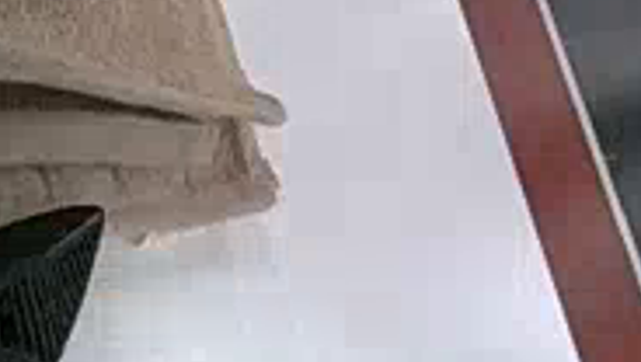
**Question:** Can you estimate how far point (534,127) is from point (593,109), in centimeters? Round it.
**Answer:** 59 centimeters

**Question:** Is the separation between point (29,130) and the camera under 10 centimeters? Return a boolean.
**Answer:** False

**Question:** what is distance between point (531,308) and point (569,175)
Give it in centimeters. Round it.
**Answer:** 248 centimeters

